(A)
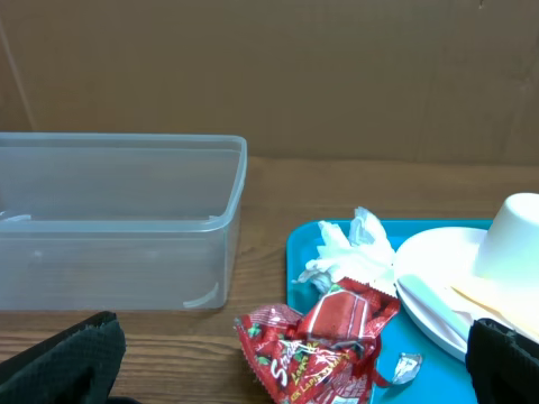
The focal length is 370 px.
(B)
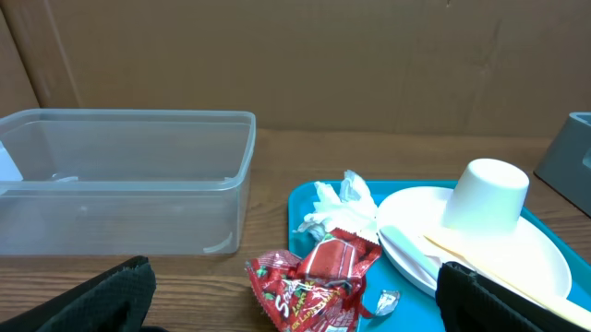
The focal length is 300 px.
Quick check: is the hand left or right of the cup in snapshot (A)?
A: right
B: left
B
